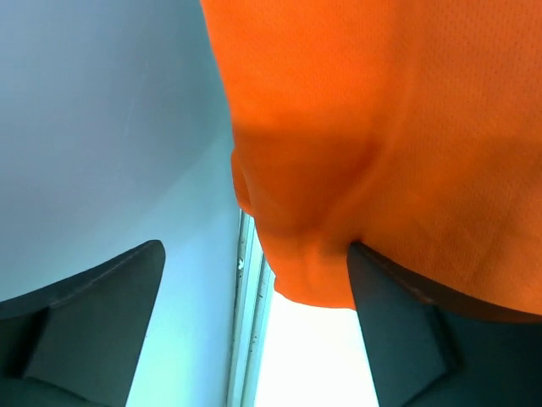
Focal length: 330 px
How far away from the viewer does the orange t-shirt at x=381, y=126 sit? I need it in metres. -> About 0.119m from the camera.
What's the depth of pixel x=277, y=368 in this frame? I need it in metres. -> I'd say 0.279m.
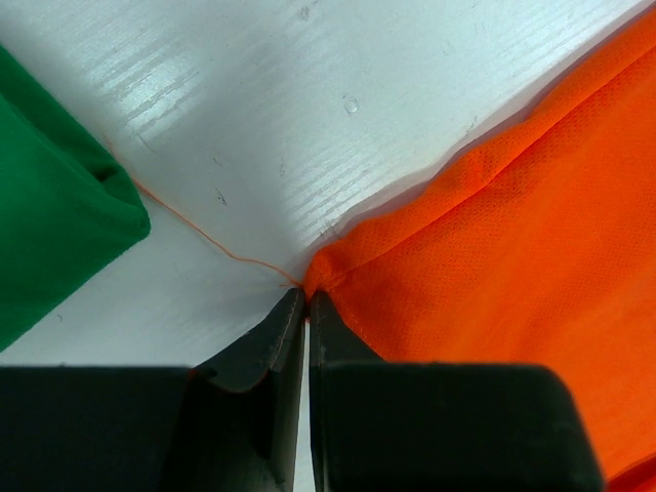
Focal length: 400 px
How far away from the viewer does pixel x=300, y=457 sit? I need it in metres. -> About 0.064m from the camera.
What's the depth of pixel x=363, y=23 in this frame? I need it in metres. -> I'd say 0.116m.
